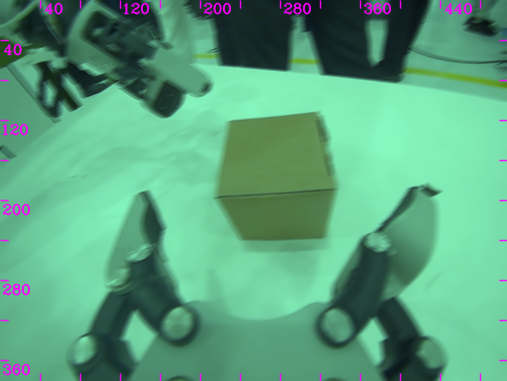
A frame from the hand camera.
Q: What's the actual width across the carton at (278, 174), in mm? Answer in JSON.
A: {"estimate_mm": 82}
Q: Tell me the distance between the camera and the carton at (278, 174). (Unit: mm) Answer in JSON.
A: {"estimate_mm": 150}
